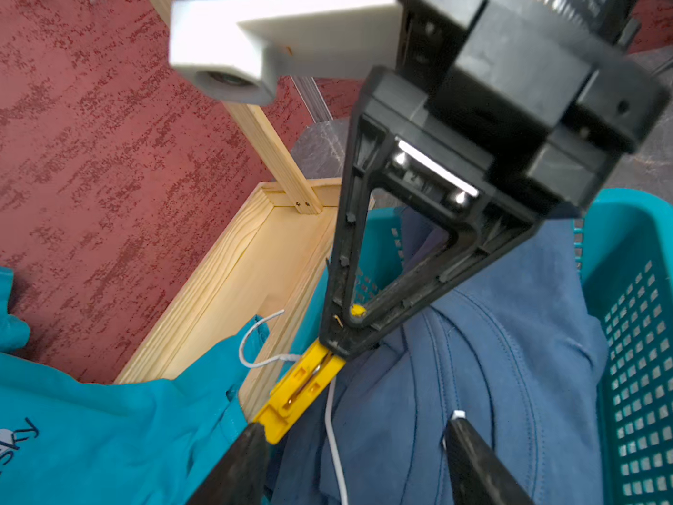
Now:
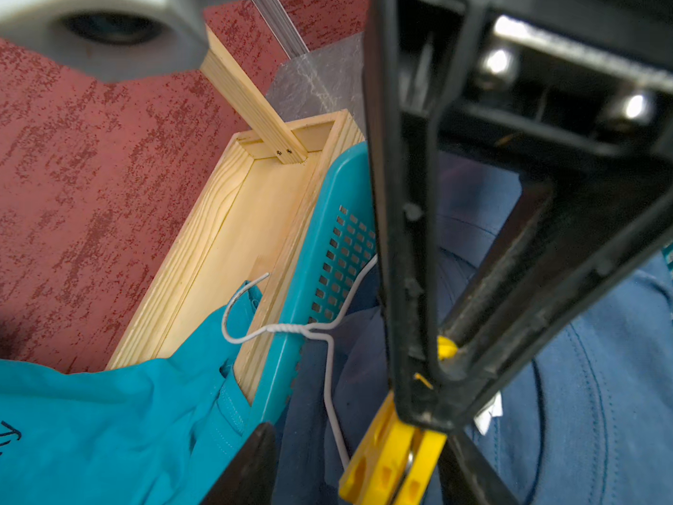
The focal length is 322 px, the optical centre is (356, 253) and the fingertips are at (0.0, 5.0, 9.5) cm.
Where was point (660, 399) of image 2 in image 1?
[578, 436]
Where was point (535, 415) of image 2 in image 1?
[488, 440]
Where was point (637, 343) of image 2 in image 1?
[565, 393]
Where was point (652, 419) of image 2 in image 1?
[570, 450]
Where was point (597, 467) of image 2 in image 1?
[529, 482]
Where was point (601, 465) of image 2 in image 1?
[531, 481]
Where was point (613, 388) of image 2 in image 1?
[546, 424]
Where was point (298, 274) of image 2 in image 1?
[309, 314]
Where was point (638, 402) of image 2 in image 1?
[563, 437]
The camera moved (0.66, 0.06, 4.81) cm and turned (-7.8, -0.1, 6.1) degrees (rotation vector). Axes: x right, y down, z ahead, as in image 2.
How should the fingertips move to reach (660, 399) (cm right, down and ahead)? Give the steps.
Same point in image 1: (578, 436)
Lens distortion: small
With the camera's turn undone = (578, 436) rotated by (7.8, 0.1, -6.1) degrees = (581, 360)
Parallax in x = 581 - 660 = -79 px
Pixels from centre = 581 - 356 = 225 px
Depth = (focal length × move right - pixels from centre × move ahead) / parallax = (322 × 0.66 - 225 × 4.81) / (-79) = (212.52 - 1082.25) / (-79) = -869.73 / (-79) = 11.0 cm
Right of the camera ≈ 10.4 cm
Down from the camera ≈ 4.7 cm
Offset = (right, down, depth) - fingertips = (10.4, 4.7, 11.0) - (0.0, 5.0, 9.5) = (10.4, -0.3, 1.5) cm
Between the fingers? no
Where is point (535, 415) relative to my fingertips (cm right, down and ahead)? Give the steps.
Same point in image 1: (488, 440)
Lens distortion: small, but non-square pixels can throw off triangulation
Depth ≈ 11.6 cm
Right of the camera ≈ 6.5 cm
Down from the camera ≈ 5.5 cm
Offset = (right, down, depth) - fingertips = (6.5, 5.5, 11.6) - (0.0, 5.0, 9.5) = (6.5, 0.5, 2.1) cm
Between the fingers? no
